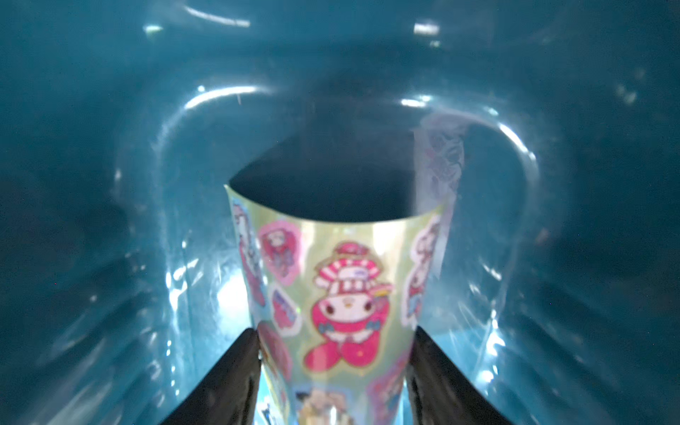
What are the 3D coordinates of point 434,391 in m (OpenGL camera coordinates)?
(0.032, -0.054, -0.074)

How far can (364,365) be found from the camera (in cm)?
7.1

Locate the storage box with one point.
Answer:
(110, 147)

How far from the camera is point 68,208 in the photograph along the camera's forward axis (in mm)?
61

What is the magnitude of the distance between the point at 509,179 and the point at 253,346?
0.102 meters

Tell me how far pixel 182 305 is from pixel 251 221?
0.166 ft

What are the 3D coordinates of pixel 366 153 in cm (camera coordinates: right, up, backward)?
(1.1, 1.5, -7.4)

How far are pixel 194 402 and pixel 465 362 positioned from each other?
0.101 meters

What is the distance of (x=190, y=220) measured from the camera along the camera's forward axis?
0.271ft

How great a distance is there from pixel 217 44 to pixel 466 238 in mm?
95

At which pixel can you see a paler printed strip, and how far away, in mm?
(441, 166), 76 mm

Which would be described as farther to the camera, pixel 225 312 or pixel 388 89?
pixel 225 312

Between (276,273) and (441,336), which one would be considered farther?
(441,336)

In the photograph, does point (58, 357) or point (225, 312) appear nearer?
point (58, 357)

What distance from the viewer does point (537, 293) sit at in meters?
0.083

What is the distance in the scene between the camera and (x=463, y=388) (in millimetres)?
64

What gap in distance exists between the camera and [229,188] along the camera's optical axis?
0.076 m

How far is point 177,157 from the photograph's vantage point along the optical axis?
0.075 m

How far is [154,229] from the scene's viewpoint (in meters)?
0.082

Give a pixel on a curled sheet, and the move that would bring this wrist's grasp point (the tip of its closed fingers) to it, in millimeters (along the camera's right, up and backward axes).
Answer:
[343,294], offset (2, 28, 31)
